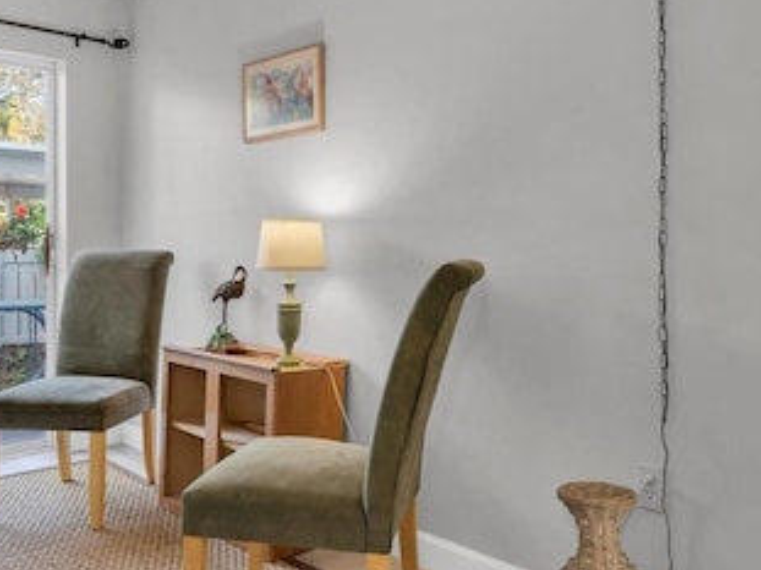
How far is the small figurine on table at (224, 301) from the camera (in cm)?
310.4
